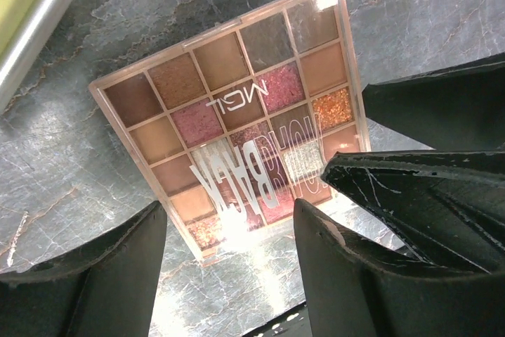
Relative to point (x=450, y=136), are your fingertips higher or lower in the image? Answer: lower
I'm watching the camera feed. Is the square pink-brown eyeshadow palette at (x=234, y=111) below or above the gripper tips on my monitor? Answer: above
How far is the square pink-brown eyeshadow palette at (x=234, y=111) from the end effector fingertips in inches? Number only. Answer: 1.9
